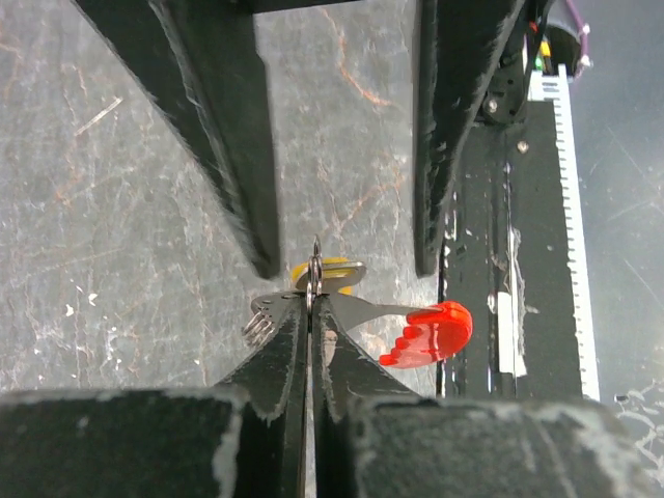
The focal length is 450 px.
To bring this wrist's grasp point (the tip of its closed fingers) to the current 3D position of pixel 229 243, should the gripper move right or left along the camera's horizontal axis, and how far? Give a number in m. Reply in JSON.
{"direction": "left", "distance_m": 0.094}

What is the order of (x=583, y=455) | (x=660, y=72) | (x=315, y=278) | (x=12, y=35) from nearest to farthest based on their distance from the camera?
(x=583, y=455) → (x=315, y=278) → (x=660, y=72) → (x=12, y=35)

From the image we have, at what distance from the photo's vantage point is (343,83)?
507 mm

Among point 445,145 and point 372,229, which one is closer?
point 445,145

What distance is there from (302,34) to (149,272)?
1.088 feet

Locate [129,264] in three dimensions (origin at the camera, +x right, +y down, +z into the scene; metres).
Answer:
(-0.202, 0.015, 0.438)

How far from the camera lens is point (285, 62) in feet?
1.716

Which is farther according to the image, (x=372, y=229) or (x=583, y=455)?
(x=372, y=229)

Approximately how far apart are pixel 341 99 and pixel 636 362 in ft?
1.236

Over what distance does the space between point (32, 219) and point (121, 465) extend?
0.530 metres

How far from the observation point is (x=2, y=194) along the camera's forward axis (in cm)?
47.5

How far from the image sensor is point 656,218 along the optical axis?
0.427m

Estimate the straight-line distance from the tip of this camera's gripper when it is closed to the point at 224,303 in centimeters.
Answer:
28.8

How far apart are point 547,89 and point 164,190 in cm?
42.4

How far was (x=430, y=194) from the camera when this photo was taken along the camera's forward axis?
0.104 metres

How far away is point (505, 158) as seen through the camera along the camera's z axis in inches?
18.07

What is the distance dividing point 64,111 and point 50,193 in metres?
0.110

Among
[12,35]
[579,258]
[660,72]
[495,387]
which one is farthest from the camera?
[12,35]

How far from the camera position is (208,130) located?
0.311 ft

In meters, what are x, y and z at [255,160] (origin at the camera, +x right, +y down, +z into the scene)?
(-0.019, -0.022, 0.108)

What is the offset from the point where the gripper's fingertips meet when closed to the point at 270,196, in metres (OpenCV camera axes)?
(-0.009, -0.033, -0.032)

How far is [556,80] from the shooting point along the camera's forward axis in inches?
19.44

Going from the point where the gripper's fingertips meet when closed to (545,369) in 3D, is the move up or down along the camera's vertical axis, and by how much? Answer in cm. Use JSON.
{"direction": "down", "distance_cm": 8.3}

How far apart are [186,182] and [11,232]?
0.191 metres

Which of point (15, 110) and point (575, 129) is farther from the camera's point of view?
point (15, 110)

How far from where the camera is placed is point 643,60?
495mm

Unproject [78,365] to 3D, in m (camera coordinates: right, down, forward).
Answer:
(-0.235, 0.108, 0.403)
